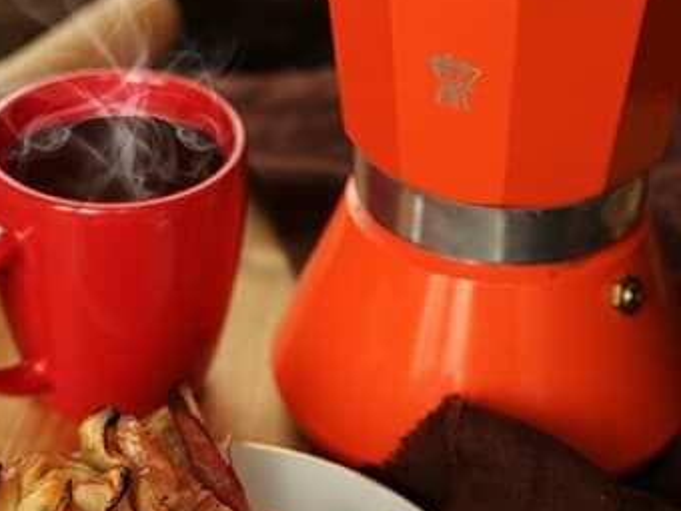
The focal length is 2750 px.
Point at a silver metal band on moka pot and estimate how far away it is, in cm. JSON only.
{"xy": [499, 221], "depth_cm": 78.0}
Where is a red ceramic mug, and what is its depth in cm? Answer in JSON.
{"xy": [103, 255], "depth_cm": 81.1}
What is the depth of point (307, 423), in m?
0.842
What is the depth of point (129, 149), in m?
0.836
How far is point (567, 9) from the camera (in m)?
0.722
